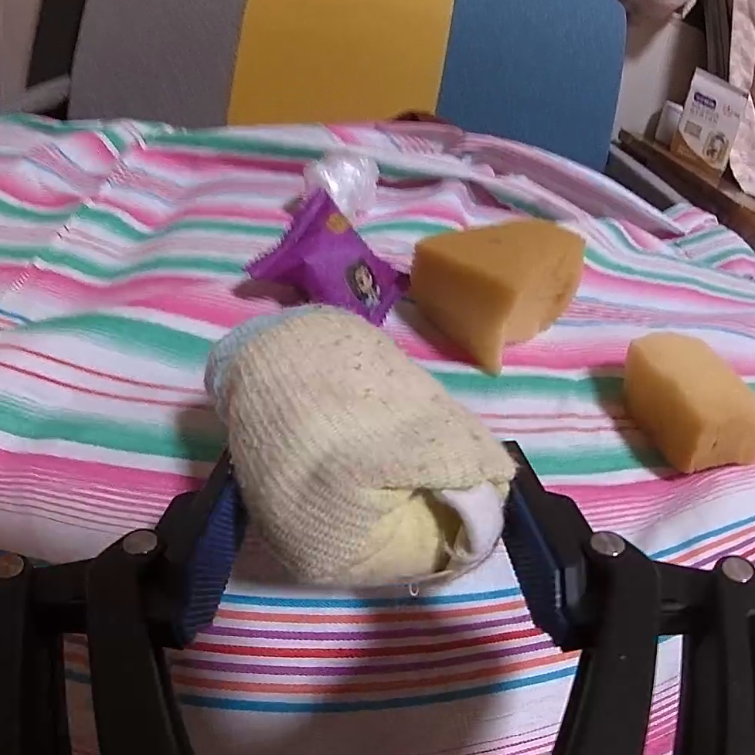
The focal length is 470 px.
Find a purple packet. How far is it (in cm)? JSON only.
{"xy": [319, 255], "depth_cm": 19.2}
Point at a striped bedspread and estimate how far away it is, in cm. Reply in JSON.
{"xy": [35, 283], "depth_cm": 19.8}
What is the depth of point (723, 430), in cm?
15.8
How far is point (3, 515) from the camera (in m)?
0.104
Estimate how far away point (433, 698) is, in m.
0.093
